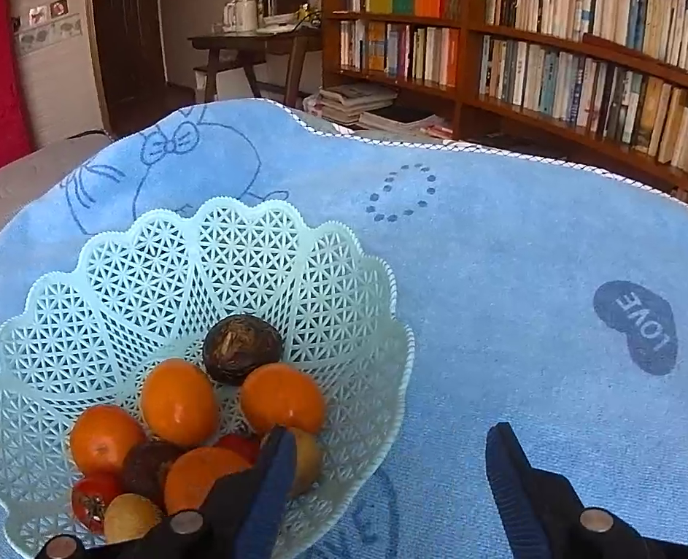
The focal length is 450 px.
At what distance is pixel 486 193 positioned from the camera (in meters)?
0.349

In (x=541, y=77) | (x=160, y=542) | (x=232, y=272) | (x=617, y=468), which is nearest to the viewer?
(x=160, y=542)

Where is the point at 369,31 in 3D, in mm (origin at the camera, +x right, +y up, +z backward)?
(82, 1045, -1682)

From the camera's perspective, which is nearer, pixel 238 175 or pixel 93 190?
pixel 93 190

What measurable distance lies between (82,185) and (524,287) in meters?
0.329

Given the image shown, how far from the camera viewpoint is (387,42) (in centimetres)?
162.7

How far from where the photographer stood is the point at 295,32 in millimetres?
1801

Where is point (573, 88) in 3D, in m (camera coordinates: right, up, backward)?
(0.641, 0.569, -1.093)

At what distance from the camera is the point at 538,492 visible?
0.254 feet

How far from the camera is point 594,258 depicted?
0.290 meters

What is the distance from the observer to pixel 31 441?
0.570ft

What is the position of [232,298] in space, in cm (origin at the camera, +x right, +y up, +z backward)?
(-6.7, -1.1, -26.3)

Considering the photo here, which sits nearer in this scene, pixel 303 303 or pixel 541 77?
pixel 303 303

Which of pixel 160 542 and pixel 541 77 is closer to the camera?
pixel 160 542

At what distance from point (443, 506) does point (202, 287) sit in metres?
0.184

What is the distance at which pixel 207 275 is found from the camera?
26.7 cm

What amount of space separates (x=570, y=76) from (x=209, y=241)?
1.231m

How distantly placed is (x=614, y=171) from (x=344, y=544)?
4.251ft

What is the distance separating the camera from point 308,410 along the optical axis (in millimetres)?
180

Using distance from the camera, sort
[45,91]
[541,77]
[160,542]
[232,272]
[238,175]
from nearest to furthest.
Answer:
[160,542]
[232,272]
[238,175]
[541,77]
[45,91]

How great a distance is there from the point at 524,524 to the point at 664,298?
0.871 ft

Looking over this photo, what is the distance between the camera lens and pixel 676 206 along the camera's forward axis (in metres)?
0.316

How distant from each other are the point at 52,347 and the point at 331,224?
6.88 inches
